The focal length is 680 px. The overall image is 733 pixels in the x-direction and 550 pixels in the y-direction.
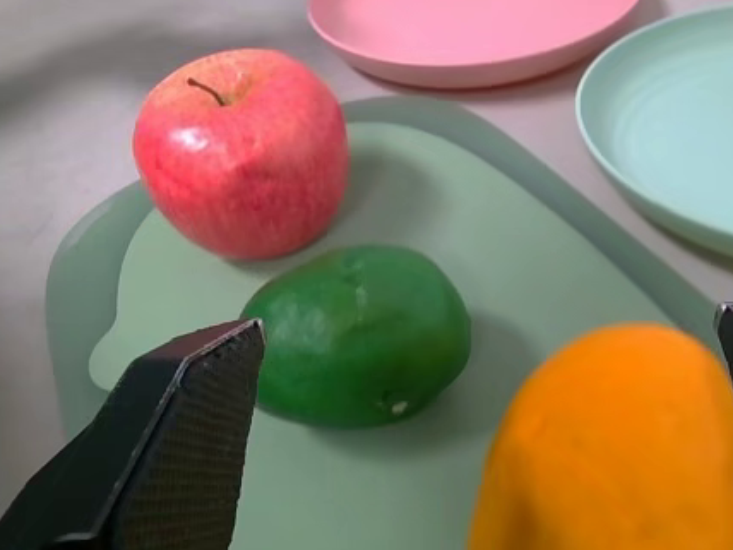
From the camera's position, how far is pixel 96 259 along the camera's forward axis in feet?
0.981

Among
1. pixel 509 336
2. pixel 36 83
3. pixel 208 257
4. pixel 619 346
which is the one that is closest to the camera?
pixel 619 346

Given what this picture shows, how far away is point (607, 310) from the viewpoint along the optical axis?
0.739ft

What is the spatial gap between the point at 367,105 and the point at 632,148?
13.3cm

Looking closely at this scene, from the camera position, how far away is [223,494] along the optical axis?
8.3 centimetres

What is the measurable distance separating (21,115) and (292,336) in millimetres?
314

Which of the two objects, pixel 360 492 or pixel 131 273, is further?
pixel 131 273

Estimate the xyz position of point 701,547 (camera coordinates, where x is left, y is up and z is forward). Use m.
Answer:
(-0.061, -0.050, 0.117)

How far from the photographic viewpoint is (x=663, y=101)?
30.1 centimetres

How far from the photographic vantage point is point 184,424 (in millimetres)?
72

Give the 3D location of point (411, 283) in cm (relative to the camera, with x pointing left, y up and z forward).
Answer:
(-1.3, -0.2, 19.2)

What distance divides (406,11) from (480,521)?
349 mm

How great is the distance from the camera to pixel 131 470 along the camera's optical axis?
6.3 centimetres

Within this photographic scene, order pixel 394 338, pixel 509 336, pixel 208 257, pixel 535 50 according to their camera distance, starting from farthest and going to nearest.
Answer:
pixel 535 50
pixel 208 257
pixel 509 336
pixel 394 338

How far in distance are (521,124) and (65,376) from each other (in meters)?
0.220

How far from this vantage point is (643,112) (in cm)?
29.8

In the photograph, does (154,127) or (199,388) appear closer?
(199,388)

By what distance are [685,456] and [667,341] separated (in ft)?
0.109

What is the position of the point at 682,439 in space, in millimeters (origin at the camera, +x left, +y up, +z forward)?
(-64, -33, 130)

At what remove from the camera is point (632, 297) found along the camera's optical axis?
227 mm

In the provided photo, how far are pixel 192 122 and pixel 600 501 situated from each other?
0.595ft

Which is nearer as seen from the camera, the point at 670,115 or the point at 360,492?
the point at 360,492

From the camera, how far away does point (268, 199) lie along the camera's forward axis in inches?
9.40
